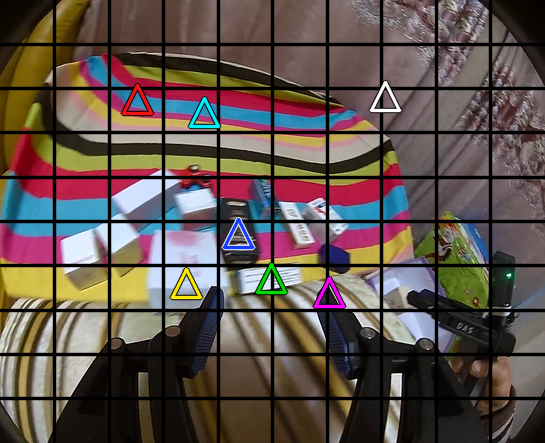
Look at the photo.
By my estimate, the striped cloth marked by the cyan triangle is 47 centimeters from the camera.
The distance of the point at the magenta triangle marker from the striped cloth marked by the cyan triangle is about 55 centimeters.
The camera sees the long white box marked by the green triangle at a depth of 21 centimeters.
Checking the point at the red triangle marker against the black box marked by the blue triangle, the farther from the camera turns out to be the point at the red triangle marker.
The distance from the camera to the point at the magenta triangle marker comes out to 11 centimeters.
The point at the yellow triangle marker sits 15 centimeters from the camera.
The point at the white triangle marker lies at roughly 51 centimeters from the camera.
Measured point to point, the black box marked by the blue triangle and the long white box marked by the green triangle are 6 centimeters apart.
